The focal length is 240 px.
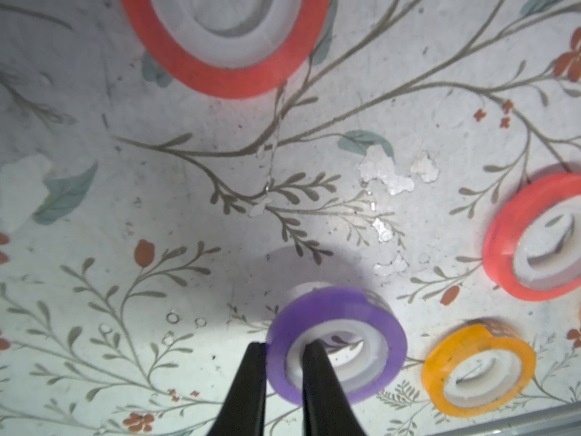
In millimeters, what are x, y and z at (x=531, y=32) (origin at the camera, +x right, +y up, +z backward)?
(76, 55, -76)

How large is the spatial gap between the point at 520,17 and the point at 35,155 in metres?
0.16

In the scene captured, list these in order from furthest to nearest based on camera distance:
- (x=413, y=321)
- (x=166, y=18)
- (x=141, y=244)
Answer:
1. (x=413, y=321)
2. (x=141, y=244)
3. (x=166, y=18)

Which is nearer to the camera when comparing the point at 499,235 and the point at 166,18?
the point at 166,18

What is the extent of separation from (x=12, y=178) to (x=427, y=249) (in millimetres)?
153

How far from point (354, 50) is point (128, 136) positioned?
77 millimetres

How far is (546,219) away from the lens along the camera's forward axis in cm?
9.8

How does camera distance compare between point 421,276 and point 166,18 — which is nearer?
point 166,18

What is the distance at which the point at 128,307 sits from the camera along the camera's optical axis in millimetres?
103

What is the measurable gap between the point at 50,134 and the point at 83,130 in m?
0.01

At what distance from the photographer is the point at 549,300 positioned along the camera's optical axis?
115 millimetres

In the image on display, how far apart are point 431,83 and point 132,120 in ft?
0.32

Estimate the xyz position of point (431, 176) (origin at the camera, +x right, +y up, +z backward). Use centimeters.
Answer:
(5.2, 1.4, -9.0)

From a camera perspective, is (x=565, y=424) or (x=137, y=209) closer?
(x=137, y=209)

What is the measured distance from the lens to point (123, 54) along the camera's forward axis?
0.235 ft

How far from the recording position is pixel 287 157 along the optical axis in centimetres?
8.5

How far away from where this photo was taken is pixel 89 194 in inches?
3.35

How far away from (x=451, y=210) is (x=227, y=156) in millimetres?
87

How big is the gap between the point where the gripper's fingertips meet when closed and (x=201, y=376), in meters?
0.05

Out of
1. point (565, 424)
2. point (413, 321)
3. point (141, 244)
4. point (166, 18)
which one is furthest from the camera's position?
point (565, 424)

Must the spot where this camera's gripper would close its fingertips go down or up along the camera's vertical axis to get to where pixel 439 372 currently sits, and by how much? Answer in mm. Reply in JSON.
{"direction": "down", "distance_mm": 21}

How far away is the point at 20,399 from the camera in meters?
0.12

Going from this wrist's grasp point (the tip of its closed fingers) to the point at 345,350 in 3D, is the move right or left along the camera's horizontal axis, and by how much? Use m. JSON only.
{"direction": "right", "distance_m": 0.023}

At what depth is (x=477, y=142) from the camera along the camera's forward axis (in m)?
0.09

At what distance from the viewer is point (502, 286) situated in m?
0.11

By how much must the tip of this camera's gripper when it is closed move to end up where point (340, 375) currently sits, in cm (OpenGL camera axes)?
(2.1, -1.3, -0.8)

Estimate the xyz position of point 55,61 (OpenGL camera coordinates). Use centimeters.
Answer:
(-6.9, 4.3, -7.1)
